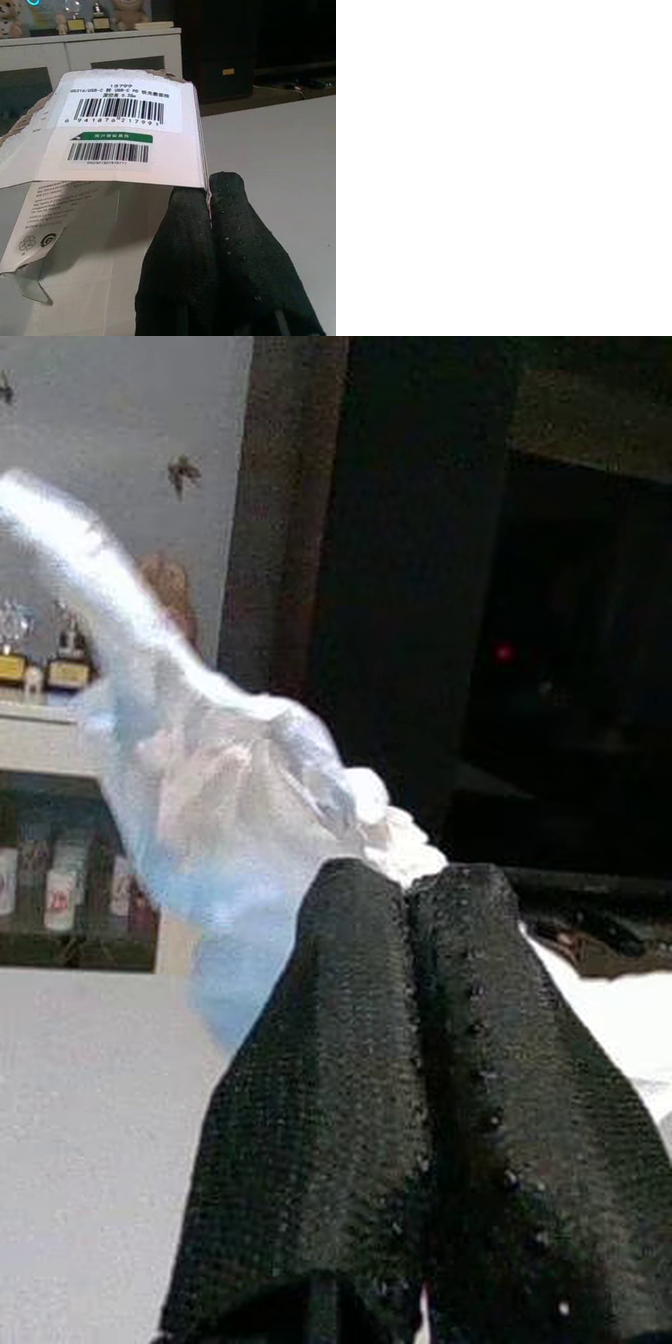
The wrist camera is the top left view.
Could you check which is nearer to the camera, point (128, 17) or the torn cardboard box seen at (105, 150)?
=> the torn cardboard box seen at (105, 150)
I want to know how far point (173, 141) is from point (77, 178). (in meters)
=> 0.04 m
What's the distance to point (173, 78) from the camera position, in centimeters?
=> 13 cm
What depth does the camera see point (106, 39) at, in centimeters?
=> 87 cm
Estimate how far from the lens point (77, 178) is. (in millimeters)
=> 92 mm
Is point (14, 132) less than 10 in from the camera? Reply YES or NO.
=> YES
